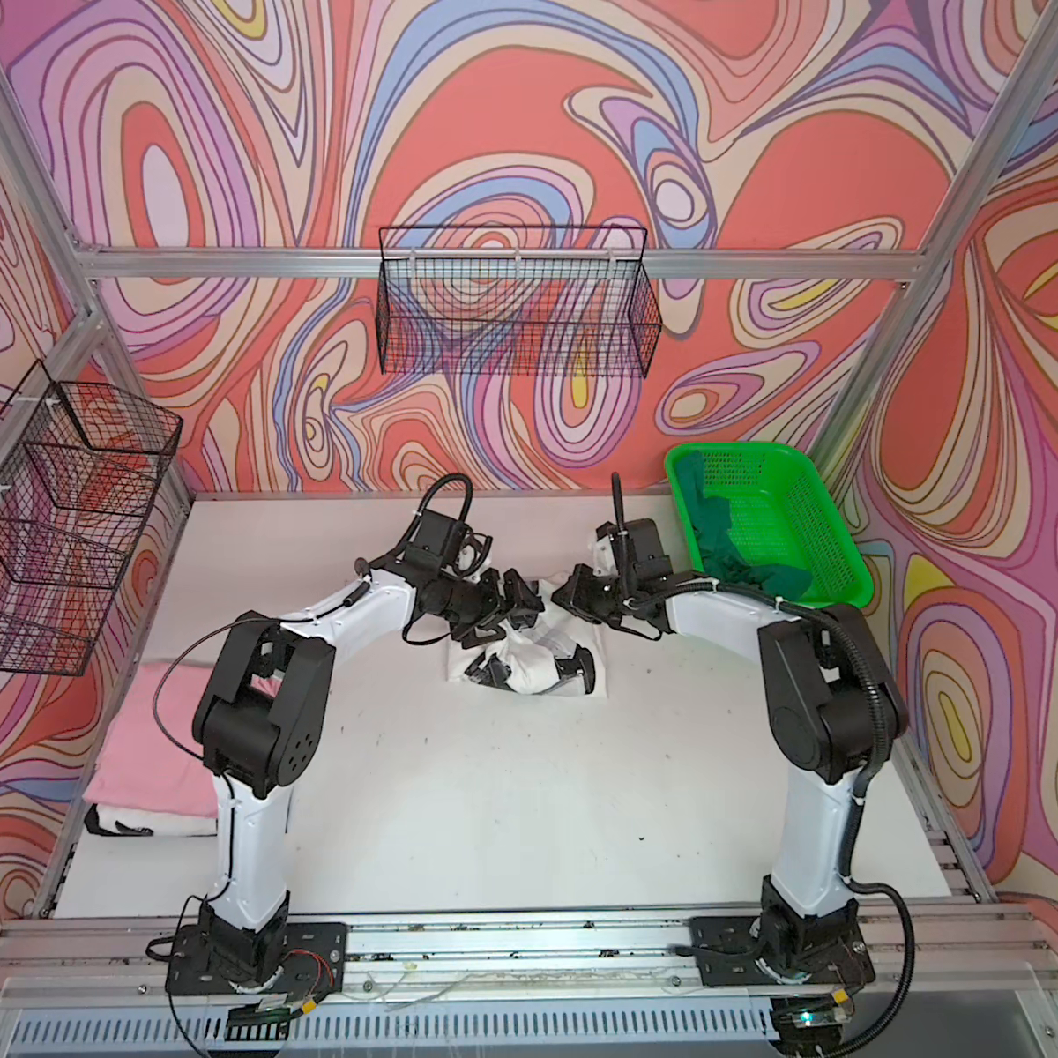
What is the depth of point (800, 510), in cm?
116.3
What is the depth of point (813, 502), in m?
1.13
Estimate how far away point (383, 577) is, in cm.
71.1
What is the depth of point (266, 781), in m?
0.54
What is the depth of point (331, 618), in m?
0.60
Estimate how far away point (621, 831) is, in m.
0.84
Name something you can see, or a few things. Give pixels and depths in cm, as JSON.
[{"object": "aluminium base rail", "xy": [550, 964], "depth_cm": 75.0}, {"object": "green plastic basket", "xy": [783, 507], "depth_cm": 121.1}, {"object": "white vented cable duct", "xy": [711, 1027], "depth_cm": 70.9}]
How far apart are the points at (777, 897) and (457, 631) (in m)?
0.47
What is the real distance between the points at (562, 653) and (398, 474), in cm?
50.1
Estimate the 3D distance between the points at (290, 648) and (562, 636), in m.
0.53
